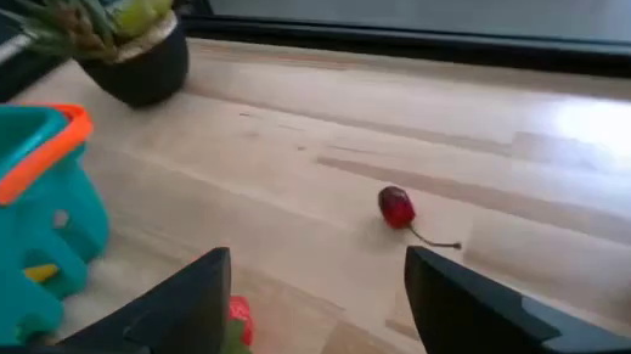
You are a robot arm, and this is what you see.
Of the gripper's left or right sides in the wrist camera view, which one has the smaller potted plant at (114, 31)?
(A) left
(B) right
(A)

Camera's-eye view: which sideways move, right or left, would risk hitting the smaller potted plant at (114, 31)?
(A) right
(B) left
(B)

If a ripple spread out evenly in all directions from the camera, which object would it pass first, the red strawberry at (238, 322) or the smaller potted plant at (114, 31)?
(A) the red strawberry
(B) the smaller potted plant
(A)

